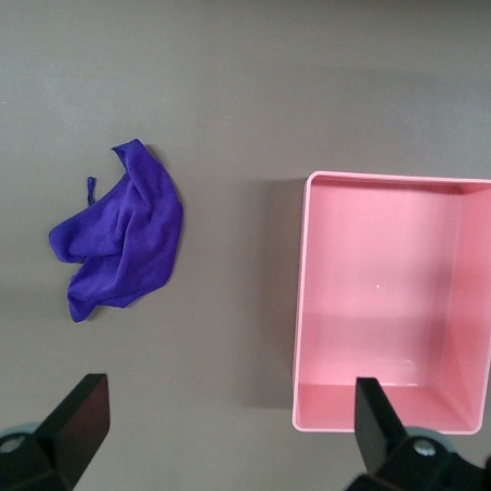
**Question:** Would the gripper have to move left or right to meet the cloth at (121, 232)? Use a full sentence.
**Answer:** The side of the gripper that the cloth is on is the left.

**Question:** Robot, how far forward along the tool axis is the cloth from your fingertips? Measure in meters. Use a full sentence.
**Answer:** Only counting the approach direction, the cloth is forward of the fingertip plane by 0.38 metres.

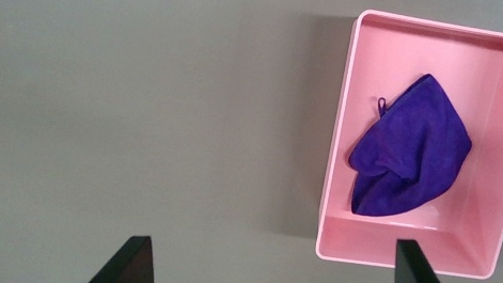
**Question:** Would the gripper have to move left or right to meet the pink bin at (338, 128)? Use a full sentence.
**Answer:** The side of the gripper that the pink bin is on is the right.

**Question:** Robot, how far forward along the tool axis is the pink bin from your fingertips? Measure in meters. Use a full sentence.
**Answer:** Only counting the approach direction, the pink bin is forward of the fingertip plane by 0.35 metres.

